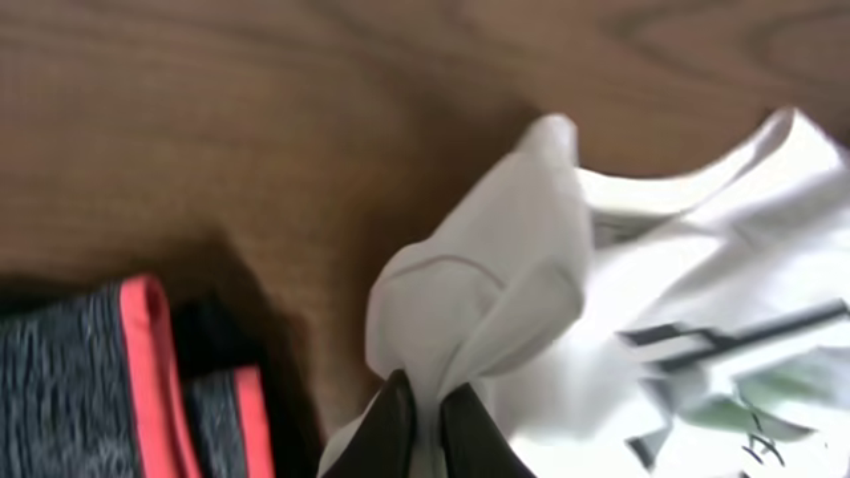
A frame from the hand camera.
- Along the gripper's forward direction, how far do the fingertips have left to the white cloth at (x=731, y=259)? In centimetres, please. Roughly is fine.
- 13 centimetres
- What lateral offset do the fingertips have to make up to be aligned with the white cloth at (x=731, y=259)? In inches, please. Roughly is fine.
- 6 inches right
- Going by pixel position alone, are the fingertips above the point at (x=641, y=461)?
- yes
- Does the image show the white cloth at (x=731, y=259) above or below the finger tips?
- above
